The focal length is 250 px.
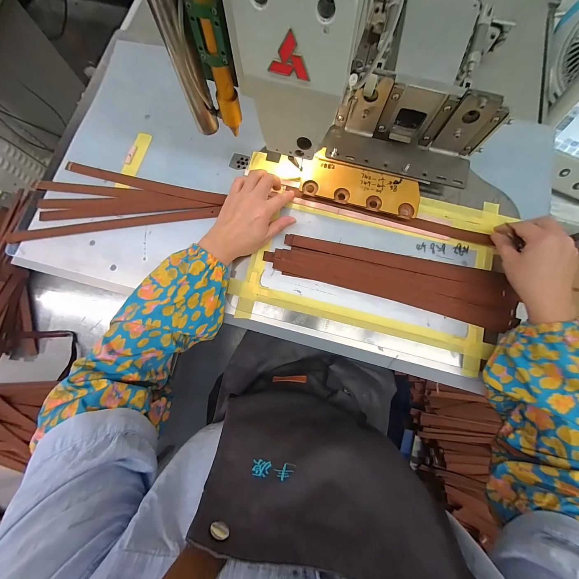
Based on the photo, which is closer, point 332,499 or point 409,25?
point 332,499

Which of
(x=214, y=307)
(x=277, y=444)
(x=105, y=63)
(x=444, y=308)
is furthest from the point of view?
(x=105, y=63)

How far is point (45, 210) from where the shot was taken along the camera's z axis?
1.328 ft

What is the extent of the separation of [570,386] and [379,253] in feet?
0.868

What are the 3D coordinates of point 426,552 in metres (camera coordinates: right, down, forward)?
(0.112, 0.214, 0.207)

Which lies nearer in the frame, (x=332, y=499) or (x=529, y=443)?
(x=332, y=499)

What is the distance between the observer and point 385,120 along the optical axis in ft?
1.229

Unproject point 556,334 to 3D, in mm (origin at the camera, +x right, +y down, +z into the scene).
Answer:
(306, 52, 291)

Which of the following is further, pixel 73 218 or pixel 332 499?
pixel 73 218

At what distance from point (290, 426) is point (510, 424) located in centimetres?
30.0

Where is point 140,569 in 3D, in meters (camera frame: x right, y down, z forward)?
(-0.097, 0.183, 0.166)

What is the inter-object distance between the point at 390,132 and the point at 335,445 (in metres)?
0.452

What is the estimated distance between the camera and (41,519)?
0.176 m

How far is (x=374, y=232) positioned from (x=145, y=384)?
0.386 meters

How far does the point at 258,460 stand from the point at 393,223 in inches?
14.48

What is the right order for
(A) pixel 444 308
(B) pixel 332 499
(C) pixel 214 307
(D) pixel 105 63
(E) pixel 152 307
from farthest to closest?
(D) pixel 105 63 → (A) pixel 444 308 → (C) pixel 214 307 → (E) pixel 152 307 → (B) pixel 332 499

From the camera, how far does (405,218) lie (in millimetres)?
388

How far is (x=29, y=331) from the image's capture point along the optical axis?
0.616m

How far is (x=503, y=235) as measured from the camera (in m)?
0.363

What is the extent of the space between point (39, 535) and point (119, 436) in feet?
0.230

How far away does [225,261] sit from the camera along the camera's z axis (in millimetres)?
362

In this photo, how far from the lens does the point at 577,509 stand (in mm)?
243

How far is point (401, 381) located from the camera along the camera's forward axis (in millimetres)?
724
